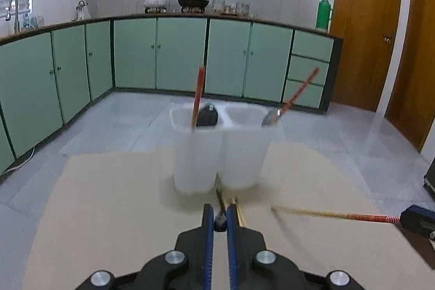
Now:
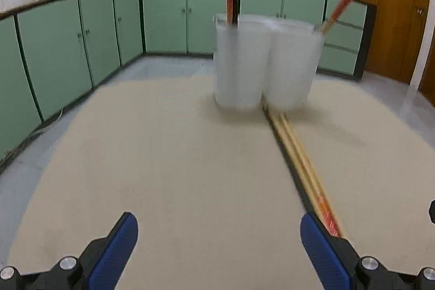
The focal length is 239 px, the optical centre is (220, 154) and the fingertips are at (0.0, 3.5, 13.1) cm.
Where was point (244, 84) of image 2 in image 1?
[200, 175]
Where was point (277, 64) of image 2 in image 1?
[230, 155]
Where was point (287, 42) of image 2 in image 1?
[239, 137]
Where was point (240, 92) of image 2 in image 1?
[196, 181]
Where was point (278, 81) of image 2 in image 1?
[229, 168]
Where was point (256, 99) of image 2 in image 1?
[210, 184]
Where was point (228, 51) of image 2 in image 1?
[188, 149]
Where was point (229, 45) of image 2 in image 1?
[188, 144]
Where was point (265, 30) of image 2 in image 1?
[219, 129]
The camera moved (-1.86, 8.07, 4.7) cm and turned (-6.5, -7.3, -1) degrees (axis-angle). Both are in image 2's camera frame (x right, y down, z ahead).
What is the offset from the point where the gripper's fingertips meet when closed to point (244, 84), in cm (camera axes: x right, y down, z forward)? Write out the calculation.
In image 1: (200, 175)
Lens distortion: small
With the camera's turn undone = (200, 175) rotated by (6.5, 7.3, 1) degrees = (230, 148)
Shift in y = 148 - 84 = 64 px
Pixels from centre = 148 - 154 = -6 px
Depth = (focal length · move down - pixels from centre · move ahead) / shift = (239 · 8.07 - (-6) · 4.7) / 64 = (1928.73 - (-28.2)) / 64 = 1956.93 / 64 = 30.6 cm
Right of the camera ≈ 3.2 cm
Down from the camera ≈ -9.2 cm
Offset = (right, down, depth) - fingertips = (3.2, -9.2, 30.6) - (0.0, 3.5, 13.1) = (3.2, -12.7, 17.5) cm
Would the fingertips close on that exact spot? no
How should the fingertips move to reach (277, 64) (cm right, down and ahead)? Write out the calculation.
In image 1: (230, 155)
Lens distortion: too large to triangulate
Depth ≈ 29.4 cm
Right of the camera ≈ 7.5 cm
Down from the camera ≈ -11.8 cm
Offset = (right, down, depth) - fingertips = (7.5, -11.8, 29.4) - (0.0, 3.5, 13.1) = (7.5, -15.3, 16.3) cm
Would the fingertips close on that exact spot? no
